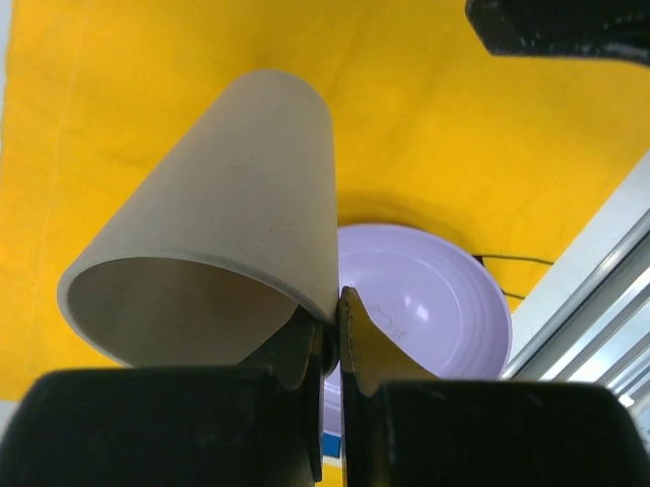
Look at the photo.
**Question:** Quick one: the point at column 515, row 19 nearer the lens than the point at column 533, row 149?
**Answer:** yes

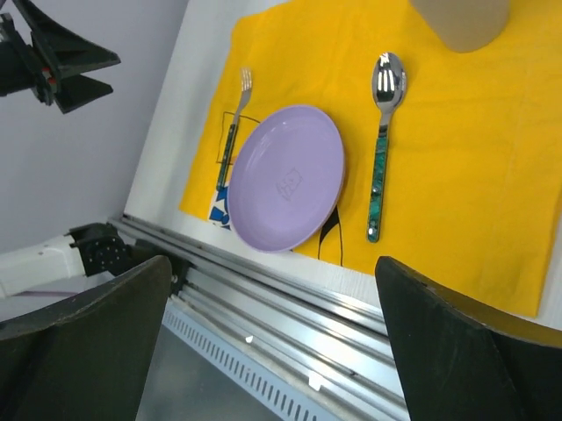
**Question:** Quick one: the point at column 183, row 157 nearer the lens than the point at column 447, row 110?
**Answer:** no

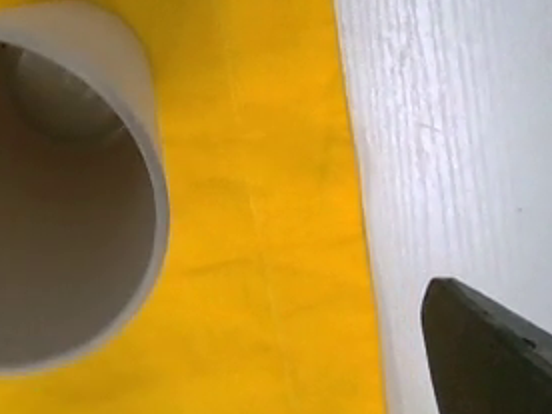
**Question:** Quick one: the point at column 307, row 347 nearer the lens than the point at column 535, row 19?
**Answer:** no

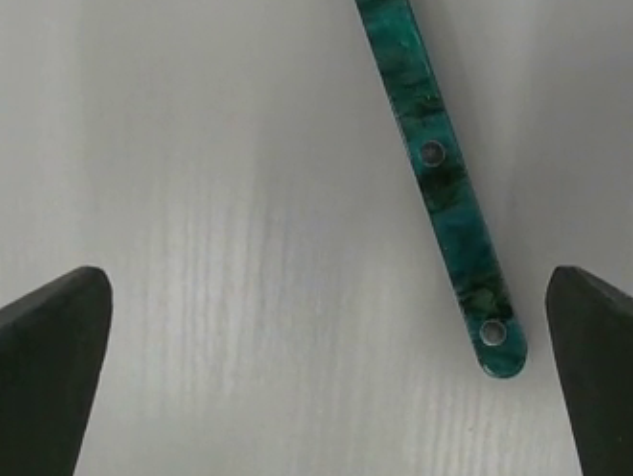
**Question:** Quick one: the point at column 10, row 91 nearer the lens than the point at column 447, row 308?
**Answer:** no

